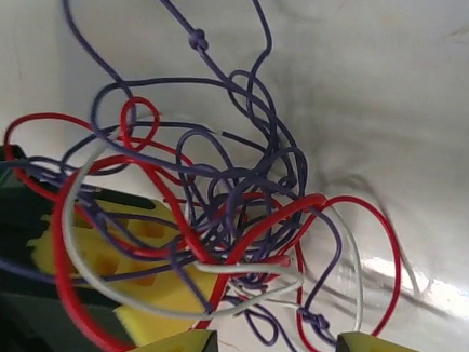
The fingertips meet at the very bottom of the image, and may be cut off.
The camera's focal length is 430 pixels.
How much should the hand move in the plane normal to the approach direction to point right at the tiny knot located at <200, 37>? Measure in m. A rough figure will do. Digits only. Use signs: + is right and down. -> -0.03, -0.05
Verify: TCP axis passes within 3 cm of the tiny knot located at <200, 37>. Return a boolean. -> False
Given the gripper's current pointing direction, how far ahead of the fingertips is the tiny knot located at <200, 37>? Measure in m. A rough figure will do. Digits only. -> 0.13
